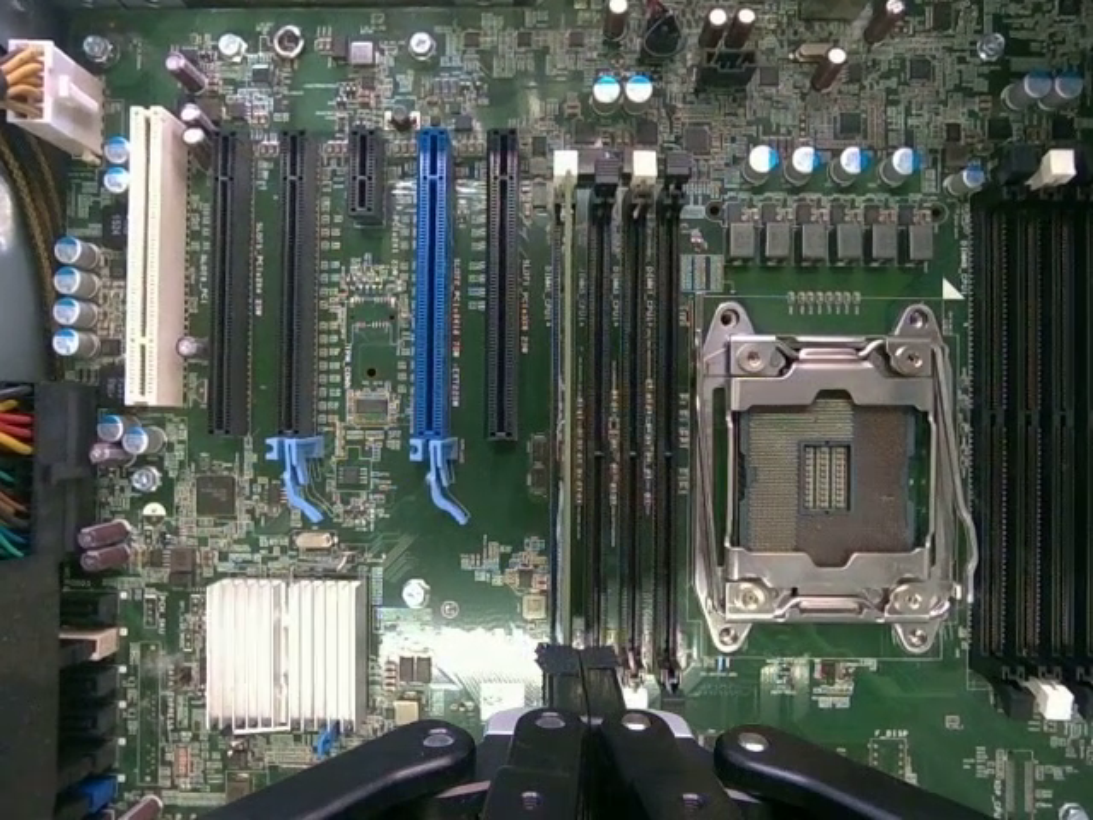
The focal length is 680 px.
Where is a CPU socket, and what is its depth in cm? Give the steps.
Position in the image: (832, 513)
Opposite edges: (834, 621), (836, 336)
Size in the image = sqrt((836 - 834)^2 + (621 - 336)^2) = 285 px
Actual size ≈ 8.3 cm
Distance = focal length * actual size / size in the image = 680 * 8.3 / 285 = 19.8 cm
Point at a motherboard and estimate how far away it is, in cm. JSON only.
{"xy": [632, 325], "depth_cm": 20.0}
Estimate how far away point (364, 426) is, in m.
0.202
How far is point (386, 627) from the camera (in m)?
0.201
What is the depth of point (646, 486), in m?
0.198
